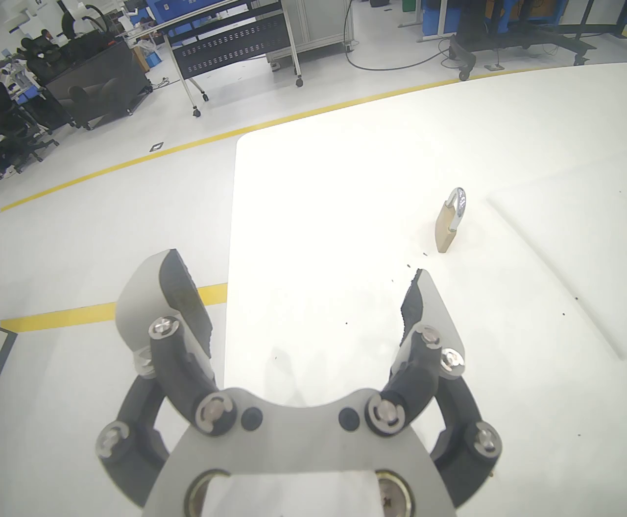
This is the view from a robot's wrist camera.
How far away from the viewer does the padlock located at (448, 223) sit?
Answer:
about 8.8 inches
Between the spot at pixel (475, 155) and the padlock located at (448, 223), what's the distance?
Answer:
about 7.0 inches
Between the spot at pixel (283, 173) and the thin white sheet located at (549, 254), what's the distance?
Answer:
about 13.6 inches
